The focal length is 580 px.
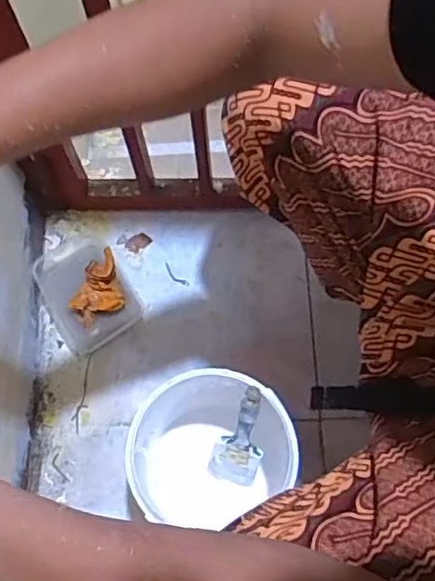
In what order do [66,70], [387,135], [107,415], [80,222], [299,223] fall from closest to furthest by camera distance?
[66,70] → [387,135] → [299,223] → [107,415] → [80,222]

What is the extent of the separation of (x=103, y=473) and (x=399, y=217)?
52.9 centimetres

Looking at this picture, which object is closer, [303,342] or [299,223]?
[299,223]

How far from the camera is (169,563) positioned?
1.125ft

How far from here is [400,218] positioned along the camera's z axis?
53.9 centimetres

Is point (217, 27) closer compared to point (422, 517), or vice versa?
point (217, 27)

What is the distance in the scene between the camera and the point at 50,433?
2.716 feet

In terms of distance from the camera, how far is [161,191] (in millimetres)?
917

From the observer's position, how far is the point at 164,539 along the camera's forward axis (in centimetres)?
35.9

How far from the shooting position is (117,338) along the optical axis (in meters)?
0.86

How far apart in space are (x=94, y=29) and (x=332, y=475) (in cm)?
37.8

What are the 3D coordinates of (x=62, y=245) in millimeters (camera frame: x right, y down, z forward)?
(-245, -71, 919)

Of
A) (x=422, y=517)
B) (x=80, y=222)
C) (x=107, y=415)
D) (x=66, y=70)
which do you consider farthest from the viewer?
(x=80, y=222)

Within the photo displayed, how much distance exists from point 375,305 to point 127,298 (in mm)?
423

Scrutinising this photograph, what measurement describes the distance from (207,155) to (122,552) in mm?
657

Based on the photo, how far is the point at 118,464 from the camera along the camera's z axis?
31.80 inches

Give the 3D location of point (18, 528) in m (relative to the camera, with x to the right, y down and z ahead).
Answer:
(-0.118, 0.140, 0.337)

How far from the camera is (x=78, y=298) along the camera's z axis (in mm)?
864

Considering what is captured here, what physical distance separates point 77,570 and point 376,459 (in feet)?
0.83

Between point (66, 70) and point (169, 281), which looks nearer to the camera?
point (66, 70)

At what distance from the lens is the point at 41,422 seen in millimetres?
832

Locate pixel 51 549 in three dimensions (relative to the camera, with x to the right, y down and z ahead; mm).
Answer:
(-97, 151, 335)

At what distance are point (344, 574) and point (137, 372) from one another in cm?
53.7
